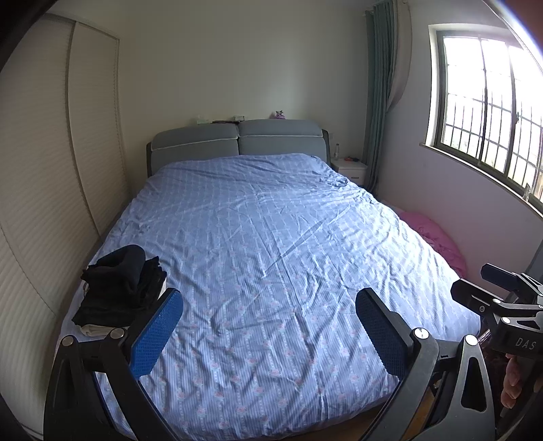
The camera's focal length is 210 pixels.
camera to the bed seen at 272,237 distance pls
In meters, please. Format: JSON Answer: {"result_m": 0.92}
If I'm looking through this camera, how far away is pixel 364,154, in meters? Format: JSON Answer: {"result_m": 2.43}
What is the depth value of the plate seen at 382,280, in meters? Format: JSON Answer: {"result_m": null}
